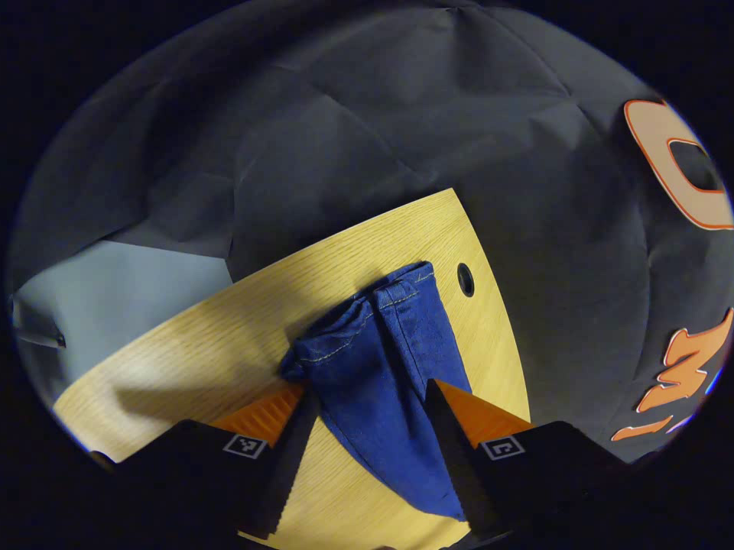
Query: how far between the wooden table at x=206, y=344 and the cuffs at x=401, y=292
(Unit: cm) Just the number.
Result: 15.5
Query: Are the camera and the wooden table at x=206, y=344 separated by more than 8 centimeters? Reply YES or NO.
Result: YES
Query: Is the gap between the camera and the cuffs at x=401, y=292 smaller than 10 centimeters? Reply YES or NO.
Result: NO
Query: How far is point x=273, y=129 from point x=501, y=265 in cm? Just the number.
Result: 51.8
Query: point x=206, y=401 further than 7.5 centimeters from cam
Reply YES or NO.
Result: YES
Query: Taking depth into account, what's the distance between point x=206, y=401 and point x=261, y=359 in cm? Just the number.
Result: 4.8
